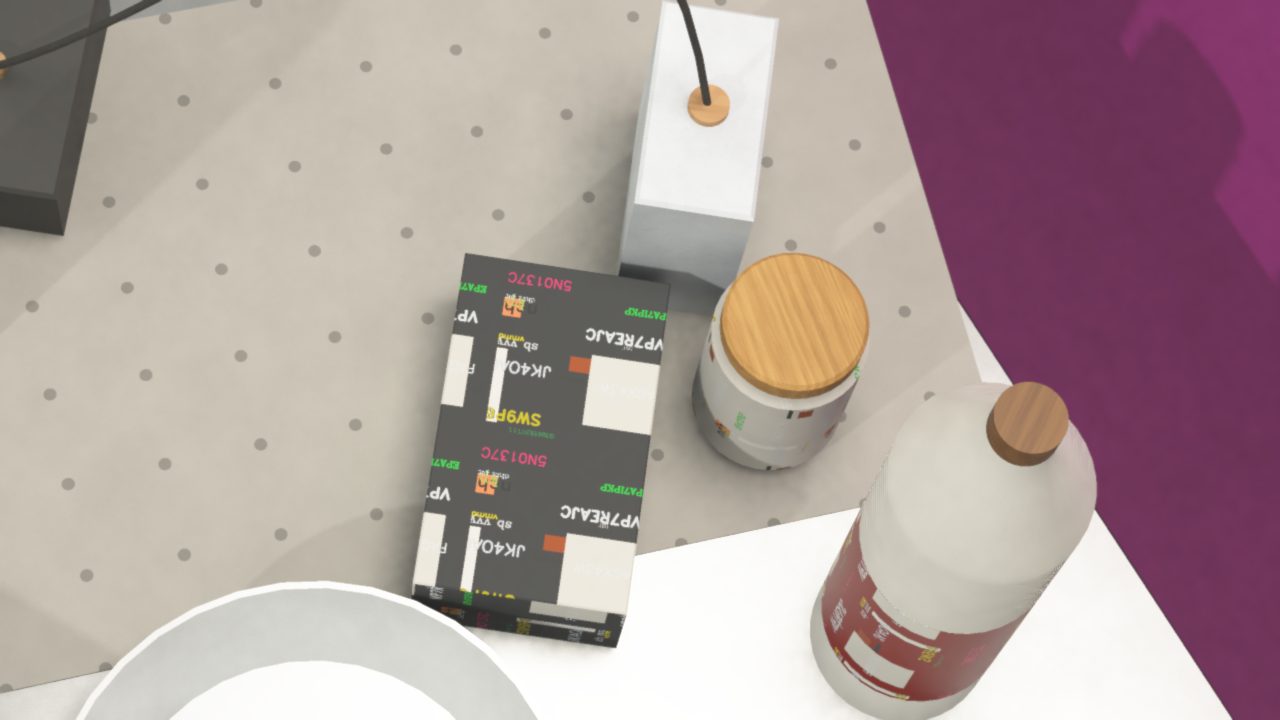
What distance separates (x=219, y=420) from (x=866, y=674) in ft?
1.108

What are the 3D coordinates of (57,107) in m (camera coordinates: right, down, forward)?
(-0.282, -0.122, 1.560)

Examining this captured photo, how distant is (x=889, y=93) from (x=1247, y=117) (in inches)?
7.47

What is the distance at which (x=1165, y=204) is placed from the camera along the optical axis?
1816 millimetres

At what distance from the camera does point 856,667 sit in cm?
149.4

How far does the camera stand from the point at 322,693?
4.977 feet

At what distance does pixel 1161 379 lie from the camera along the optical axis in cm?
193.5

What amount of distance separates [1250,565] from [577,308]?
59.1cm

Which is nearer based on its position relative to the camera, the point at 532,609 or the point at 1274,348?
the point at 532,609

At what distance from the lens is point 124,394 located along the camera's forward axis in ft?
5.127

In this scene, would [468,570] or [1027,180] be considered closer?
[468,570]

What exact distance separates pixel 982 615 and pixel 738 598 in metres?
0.209

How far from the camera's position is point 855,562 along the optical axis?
1.422m

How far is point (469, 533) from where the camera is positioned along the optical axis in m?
1.492

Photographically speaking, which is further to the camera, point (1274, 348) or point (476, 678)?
point (1274, 348)

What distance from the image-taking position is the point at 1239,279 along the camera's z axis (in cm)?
177.7

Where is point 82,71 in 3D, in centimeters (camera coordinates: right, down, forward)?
(-27.2, -14.1, 157.0)

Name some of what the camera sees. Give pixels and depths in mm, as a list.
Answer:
- bottle (952, 548): 1318 mm
- jar (781, 361): 1479 mm
